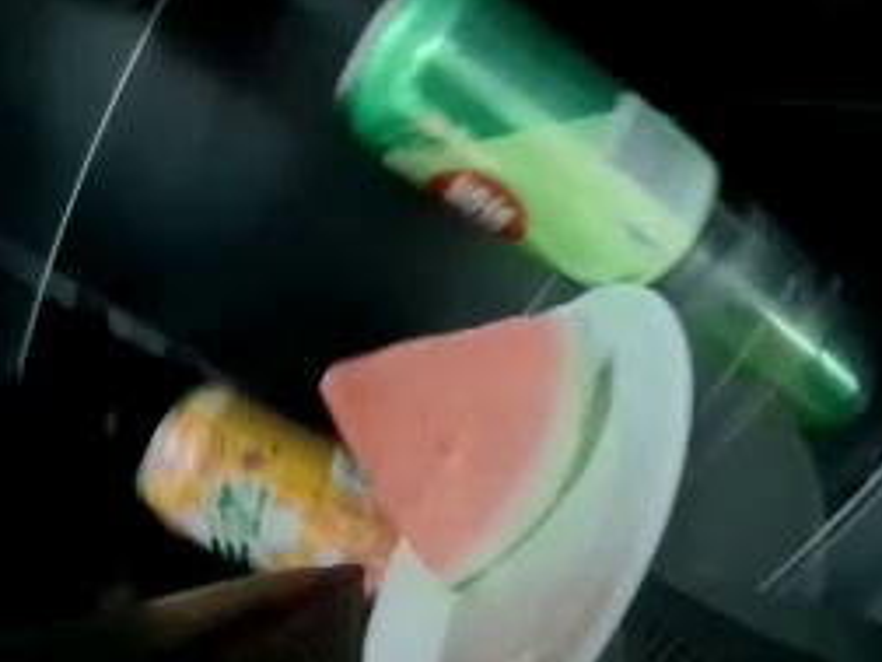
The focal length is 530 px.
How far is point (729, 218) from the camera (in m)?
0.16
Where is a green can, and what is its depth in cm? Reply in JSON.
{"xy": [456, 89], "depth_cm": 12.8}
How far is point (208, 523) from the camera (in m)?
0.18
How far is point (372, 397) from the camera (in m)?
0.14
